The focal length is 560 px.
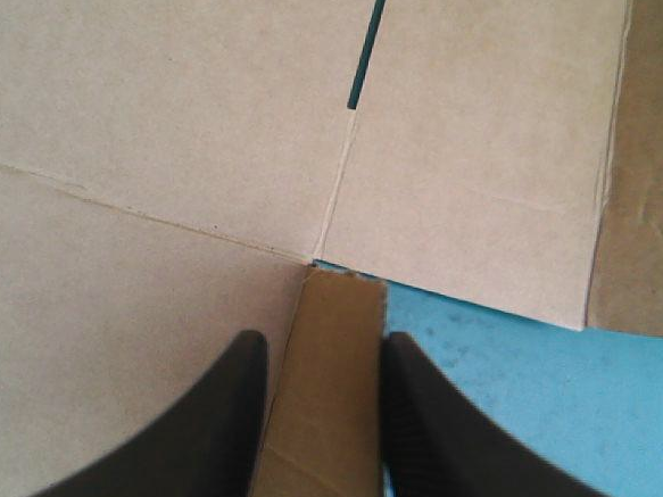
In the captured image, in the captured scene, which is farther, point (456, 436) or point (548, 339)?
point (548, 339)

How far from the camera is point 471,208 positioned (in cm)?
21.8

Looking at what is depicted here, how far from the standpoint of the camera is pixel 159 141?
0.632ft

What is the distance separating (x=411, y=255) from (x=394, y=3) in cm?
10.1

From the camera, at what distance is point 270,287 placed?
0.642ft

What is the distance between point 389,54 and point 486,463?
6.98 inches

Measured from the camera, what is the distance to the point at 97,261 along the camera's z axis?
0.600 feet

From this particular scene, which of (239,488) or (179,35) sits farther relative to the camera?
(179,35)

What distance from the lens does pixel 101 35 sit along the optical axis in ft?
0.63

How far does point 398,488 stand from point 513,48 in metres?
0.19

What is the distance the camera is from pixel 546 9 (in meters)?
0.24

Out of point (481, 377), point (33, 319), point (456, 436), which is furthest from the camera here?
point (481, 377)

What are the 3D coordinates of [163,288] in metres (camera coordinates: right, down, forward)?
(-0.056, 0.013, 0.187)

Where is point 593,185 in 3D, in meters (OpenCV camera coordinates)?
(0.106, -0.026, 0.232)

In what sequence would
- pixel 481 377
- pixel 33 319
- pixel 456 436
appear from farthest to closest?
pixel 481 377 > pixel 33 319 > pixel 456 436

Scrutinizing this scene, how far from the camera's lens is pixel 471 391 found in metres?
0.21

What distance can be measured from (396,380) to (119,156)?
132 millimetres

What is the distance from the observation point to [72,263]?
181 millimetres

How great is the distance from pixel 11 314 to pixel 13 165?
4.8cm

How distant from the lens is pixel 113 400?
0.18m

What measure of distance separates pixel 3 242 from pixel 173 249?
0.05 meters

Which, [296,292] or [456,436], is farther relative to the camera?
[296,292]

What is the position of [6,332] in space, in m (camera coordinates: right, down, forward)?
(-0.101, 0.026, 0.175)
